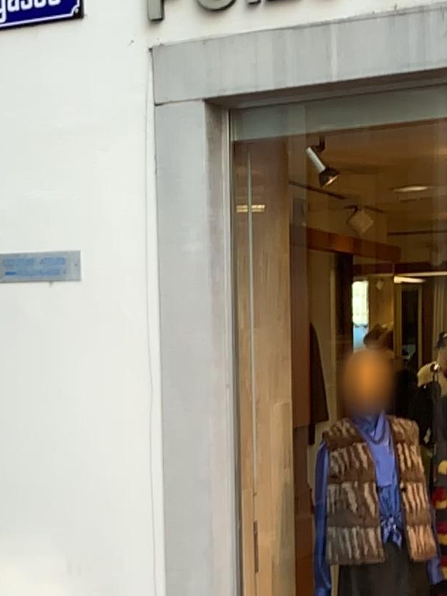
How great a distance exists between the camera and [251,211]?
4.46 m

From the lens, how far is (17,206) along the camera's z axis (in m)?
4.40

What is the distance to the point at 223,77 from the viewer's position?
405 centimetres

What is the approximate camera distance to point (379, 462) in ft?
14.9

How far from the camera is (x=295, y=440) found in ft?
15.5

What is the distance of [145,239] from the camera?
4.14 meters

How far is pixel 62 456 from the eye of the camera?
4317 millimetres

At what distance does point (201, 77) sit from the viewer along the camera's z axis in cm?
408
